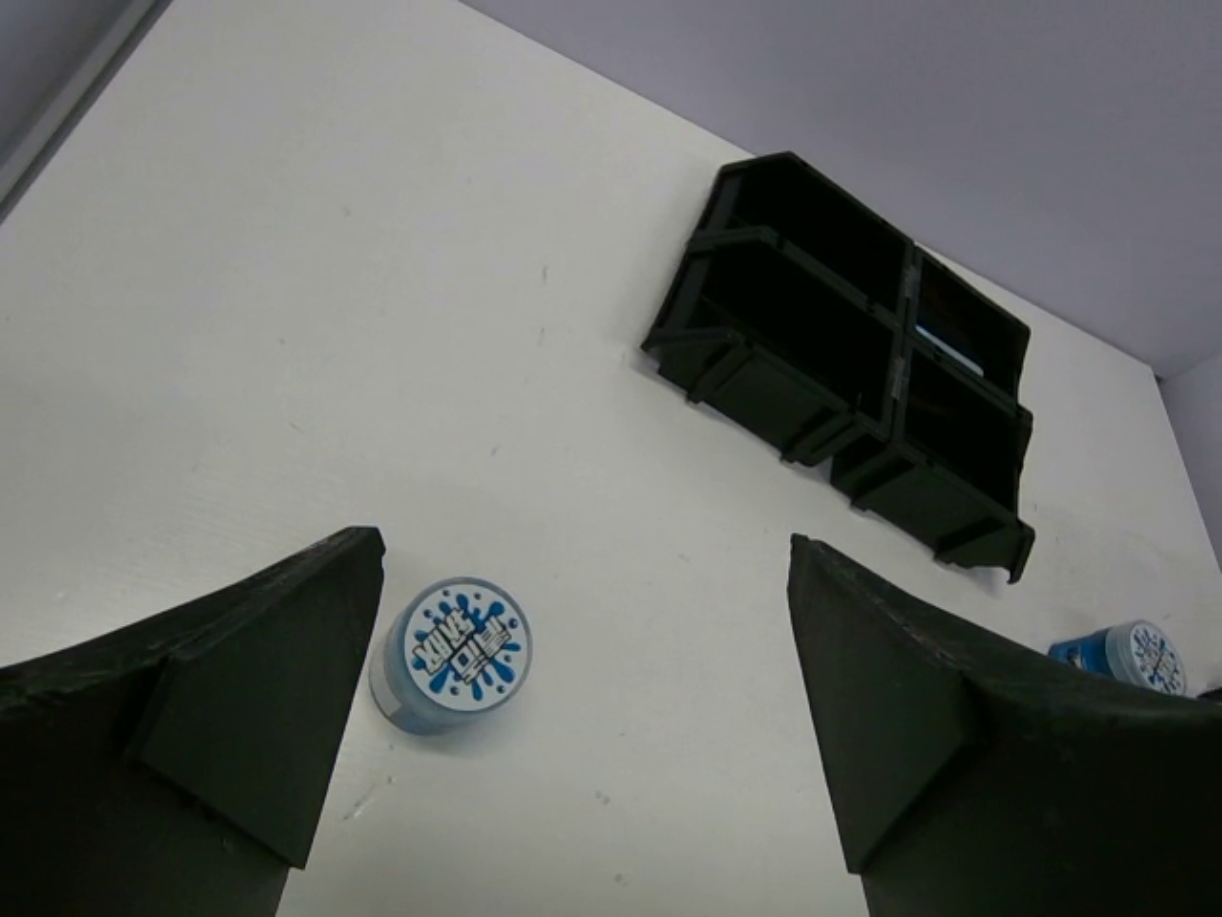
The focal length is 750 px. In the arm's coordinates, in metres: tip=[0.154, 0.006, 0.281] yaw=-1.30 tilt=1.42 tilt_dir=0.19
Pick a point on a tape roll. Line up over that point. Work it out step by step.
Tape roll: pixel (455, 654)
Going straight down, the gripper lands at: (346, 748)
Offset right in the image ≈ 0.031 m
Offset up in the image ≈ 0.033 m
Image right, in the arm's axes = (cos(yaw), sin(yaw)) = (cos(-1.30), sin(-1.30)) = (0.267, -0.964)
Image up, in the arm's axes = (-sin(yaw), cos(yaw)) = (0.964, 0.267)
Move = offset right · image right + offset up · image up = 0.031 · (0.267, -0.964) + 0.033 · (0.964, 0.267) = (0.040, -0.021) m
Goal = tip + move = (0.154, 0.006) + (0.040, -0.021) = (0.194, -0.015) m
Length of the move = √(0.040² + (-0.021)²) = 0.045 m
Lined up already (within 0.02 m)? 0.045 ≥ 0.02, so no
